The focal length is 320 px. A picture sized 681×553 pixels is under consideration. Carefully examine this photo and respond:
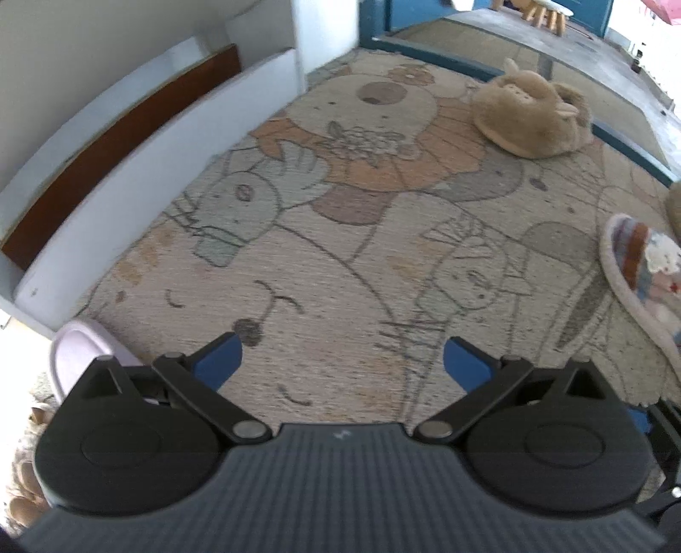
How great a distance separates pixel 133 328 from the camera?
0.817ft

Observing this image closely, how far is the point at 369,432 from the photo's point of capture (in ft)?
0.200

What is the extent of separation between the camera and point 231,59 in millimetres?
421

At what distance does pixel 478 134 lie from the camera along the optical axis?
0.383 m

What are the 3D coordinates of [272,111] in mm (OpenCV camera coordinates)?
(-100, -217, 410)

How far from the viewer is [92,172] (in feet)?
1.009

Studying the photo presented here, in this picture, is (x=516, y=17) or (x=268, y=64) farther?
(x=516, y=17)

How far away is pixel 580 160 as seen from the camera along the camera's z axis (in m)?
0.366

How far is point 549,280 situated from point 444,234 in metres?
0.119

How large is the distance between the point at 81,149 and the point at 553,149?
0.610 metres

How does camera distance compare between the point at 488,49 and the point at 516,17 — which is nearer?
the point at 488,49

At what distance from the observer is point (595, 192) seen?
0.330 meters

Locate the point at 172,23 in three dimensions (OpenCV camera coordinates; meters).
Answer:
(-0.172, -0.243, 0.216)

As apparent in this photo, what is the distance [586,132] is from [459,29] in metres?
0.730

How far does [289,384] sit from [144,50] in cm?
36.9

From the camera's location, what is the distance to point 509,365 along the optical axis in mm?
84

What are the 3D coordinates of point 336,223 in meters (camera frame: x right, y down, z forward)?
(-0.005, -0.038, 0.305)

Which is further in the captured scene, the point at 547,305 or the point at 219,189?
the point at 219,189

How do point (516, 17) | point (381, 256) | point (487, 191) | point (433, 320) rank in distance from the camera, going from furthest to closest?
1. point (516, 17)
2. point (487, 191)
3. point (381, 256)
4. point (433, 320)

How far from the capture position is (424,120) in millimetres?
396

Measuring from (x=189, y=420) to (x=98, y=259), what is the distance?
0.305m

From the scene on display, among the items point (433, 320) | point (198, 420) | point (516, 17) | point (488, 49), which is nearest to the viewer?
point (198, 420)

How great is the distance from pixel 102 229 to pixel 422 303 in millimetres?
322
